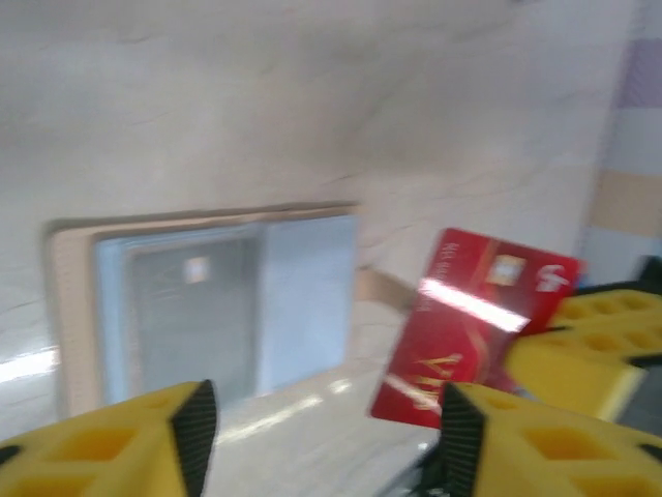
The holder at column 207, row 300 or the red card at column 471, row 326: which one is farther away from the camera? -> the holder
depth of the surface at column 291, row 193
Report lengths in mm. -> 206 millimetres
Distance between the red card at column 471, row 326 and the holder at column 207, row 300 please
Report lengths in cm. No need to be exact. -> 11 centimetres
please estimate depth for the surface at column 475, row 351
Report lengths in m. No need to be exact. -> 0.15 metres
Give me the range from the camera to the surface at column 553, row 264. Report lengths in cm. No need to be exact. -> 14 centimetres
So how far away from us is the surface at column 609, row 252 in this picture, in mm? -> 605 millimetres
